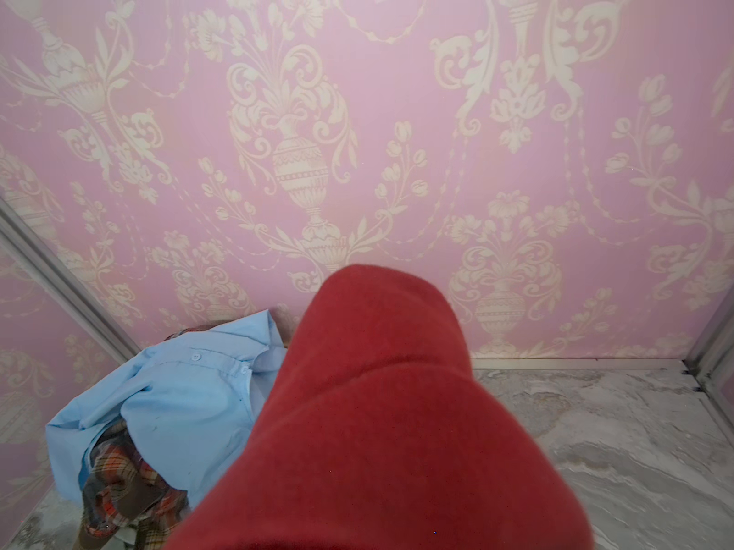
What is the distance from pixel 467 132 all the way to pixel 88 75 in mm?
500

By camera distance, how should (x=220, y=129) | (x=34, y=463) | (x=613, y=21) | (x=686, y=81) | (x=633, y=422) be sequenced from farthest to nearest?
(x=34, y=463), (x=633, y=422), (x=220, y=129), (x=686, y=81), (x=613, y=21)

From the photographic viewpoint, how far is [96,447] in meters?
0.440

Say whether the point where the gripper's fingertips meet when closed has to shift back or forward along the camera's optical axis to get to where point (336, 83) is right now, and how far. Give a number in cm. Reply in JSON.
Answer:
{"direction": "forward", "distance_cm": 26.6}

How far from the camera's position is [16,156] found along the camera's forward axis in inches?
19.65

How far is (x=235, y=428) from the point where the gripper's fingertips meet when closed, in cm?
42.6

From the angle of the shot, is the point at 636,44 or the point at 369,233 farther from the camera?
the point at 369,233

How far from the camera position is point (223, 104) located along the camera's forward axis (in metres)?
0.397

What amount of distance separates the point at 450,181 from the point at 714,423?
502 mm

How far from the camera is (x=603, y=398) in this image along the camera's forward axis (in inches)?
19.79

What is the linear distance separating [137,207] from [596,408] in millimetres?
816

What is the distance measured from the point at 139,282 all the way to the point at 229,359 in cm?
32.1

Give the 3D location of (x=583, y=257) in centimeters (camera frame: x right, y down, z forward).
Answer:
(31.6, -2.5, 45.0)

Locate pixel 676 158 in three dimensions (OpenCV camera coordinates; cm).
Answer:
(35.9, -12.7, 35.4)

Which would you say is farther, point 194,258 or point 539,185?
point 194,258

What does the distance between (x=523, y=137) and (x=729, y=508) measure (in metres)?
0.491

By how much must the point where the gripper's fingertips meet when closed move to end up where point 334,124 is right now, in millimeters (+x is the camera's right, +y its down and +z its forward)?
(-40, -229, 295)

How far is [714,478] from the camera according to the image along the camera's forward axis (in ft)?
1.327

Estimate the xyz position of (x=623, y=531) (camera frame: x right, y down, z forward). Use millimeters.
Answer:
(315, 295, 386)

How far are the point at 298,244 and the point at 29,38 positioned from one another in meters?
0.415

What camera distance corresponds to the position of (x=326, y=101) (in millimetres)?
375

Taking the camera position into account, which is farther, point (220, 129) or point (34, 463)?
point (34, 463)

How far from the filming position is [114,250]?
0.597 metres

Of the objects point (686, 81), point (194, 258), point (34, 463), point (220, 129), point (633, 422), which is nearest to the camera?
point (686, 81)

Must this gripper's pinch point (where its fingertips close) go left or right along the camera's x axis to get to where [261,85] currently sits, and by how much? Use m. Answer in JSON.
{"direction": "left", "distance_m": 0.129}

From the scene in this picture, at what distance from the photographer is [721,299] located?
461 mm

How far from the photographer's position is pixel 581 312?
51.4 centimetres
